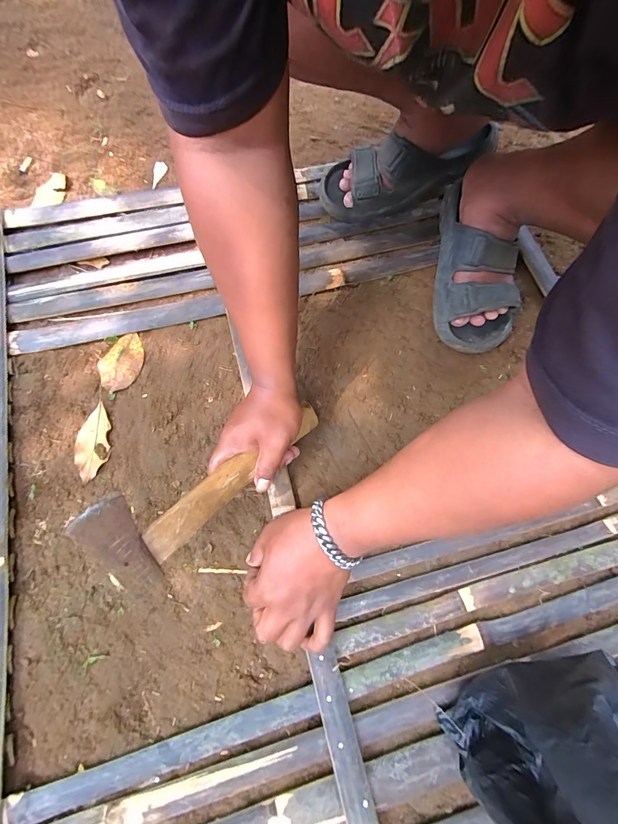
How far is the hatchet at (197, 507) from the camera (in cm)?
36.7
